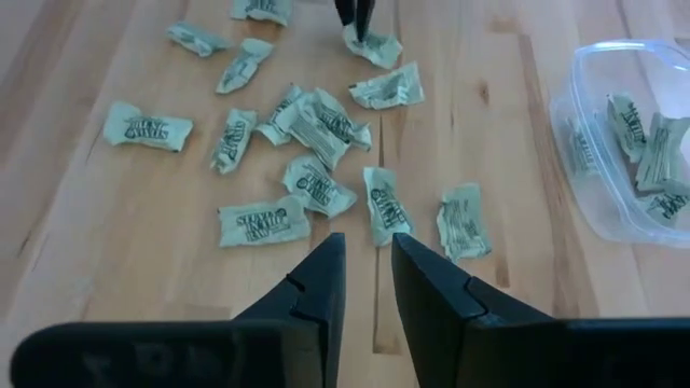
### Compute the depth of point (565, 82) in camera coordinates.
29 cm

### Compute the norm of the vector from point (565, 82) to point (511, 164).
10 cm

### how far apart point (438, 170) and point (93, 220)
24 cm

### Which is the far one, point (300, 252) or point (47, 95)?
Point (47, 95)

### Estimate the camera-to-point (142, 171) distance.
25 cm

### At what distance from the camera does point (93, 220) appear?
23 cm

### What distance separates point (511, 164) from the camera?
26 cm

